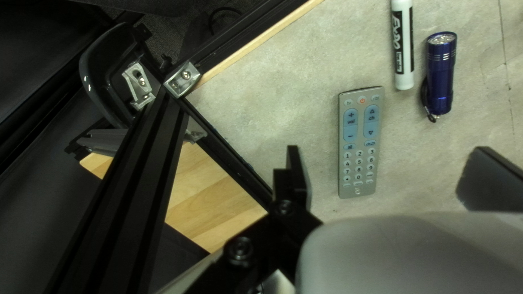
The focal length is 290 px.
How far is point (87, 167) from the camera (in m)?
0.349
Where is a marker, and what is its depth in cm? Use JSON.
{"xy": [403, 43], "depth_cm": 27.6}
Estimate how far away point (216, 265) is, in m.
0.094
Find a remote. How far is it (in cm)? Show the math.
Pixel: (360, 142)
Edges: (338, 142), (379, 142)
Size in pixels = 379 - 338 = 41 px
Actual size ≈ 4.8 cm
Depth = focal length × actual size / size in pixels = 290 × 4.8 / 41 = 34.0 cm
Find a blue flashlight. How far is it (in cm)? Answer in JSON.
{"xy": [440, 74], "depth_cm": 29.4}
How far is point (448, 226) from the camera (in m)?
0.078
